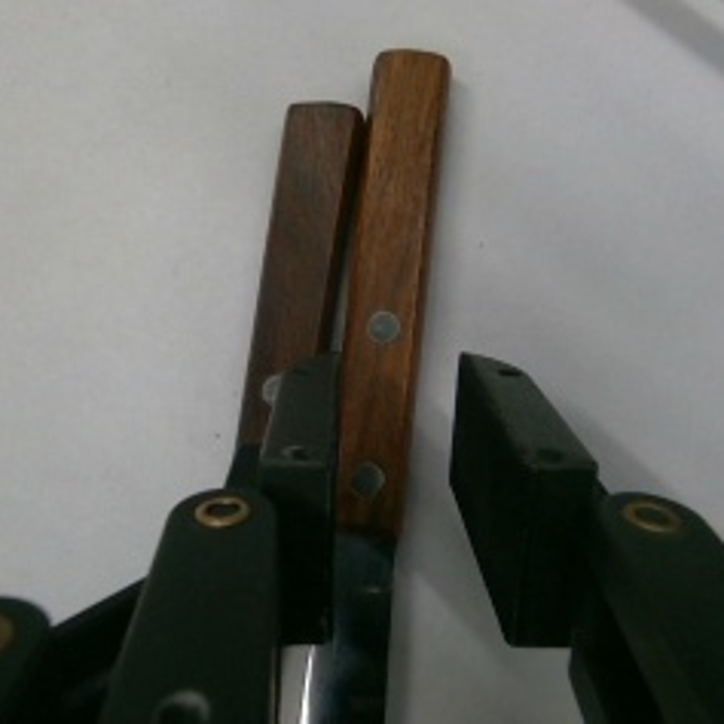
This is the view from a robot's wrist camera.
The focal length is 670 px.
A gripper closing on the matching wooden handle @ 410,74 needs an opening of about 0.014 m.
